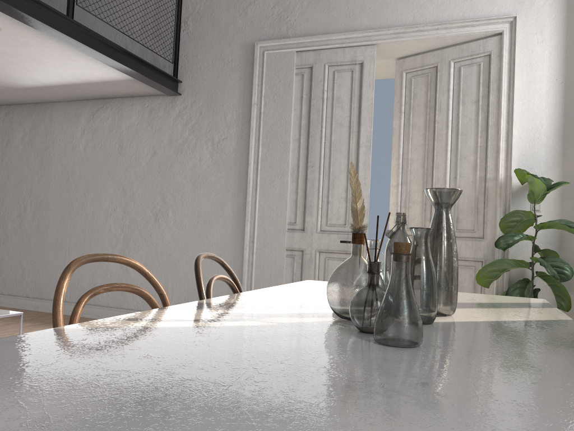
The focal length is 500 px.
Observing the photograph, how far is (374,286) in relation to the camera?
1.15 m

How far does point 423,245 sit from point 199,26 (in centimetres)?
464

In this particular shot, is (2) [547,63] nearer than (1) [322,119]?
Yes

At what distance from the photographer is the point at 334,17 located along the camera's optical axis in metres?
4.72

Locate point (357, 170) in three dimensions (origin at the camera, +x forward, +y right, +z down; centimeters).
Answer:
(459, 66, -45)

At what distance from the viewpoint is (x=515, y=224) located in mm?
3903

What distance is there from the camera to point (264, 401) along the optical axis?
0.63 meters

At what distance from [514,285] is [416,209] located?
1.28m

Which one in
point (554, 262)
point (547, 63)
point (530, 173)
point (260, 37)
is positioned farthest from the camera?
point (260, 37)

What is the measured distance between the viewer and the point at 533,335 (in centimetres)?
123

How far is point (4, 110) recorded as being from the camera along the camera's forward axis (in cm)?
619

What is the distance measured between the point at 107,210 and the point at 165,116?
1.23 metres

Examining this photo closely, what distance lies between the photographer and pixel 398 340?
3.26 ft

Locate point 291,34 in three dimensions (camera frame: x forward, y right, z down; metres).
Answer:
(4.87, 0.05, -1.81)

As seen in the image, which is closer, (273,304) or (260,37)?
(273,304)

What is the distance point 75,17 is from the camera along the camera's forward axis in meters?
5.86

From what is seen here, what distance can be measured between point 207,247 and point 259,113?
1.45m

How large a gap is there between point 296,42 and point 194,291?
8.77 feet

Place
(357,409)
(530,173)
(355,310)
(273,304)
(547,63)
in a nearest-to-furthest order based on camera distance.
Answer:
(357,409) < (355,310) < (273,304) < (530,173) < (547,63)

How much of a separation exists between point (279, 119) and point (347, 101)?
68cm

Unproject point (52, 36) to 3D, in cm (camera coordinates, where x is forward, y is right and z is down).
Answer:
(381, -180, -141)

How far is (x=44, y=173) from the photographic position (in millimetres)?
5903

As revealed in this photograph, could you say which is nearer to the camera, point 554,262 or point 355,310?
point 355,310
